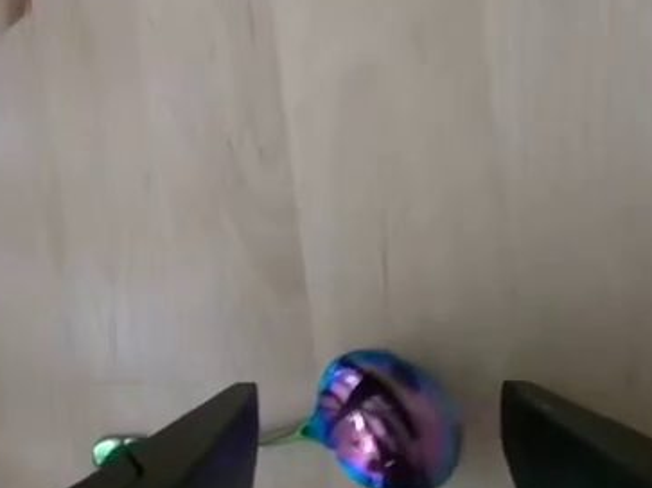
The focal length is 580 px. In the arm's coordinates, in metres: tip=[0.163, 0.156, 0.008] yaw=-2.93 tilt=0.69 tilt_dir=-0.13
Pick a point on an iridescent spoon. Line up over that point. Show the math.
Iridescent spoon: pixel (385, 417)
Where the gripper would land: (383, 400)
Offset right in the picture: about 0.000 m
Offset up in the picture: about -0.003 m
Picture right, in the arm's axes = (cos(yaw), sin(yaw)) = (cos(-2.93), sin(-2.93)) = (-0.978, -0.210)
Picture up, in the arm's axes = (-sin(yaw), cos(yaw)) = (0.210, -0.978)
Move = offset right * picture right + offset up * picture up = 0.000 * (-0.978, -0.210) + (-0.003) * (0.210, -0.978) = (-0.001, 0.003) m
New position = tip + move = (0.163, 0.156) + (-0.001, 0.003) = (0.162, 0.159) m
Distance to move = sqrt((-0.001)^2 + 0.003^2) = 0.003 m
Lined up before moving (within 0.02 m)? 0.003 < 0.02, so yes
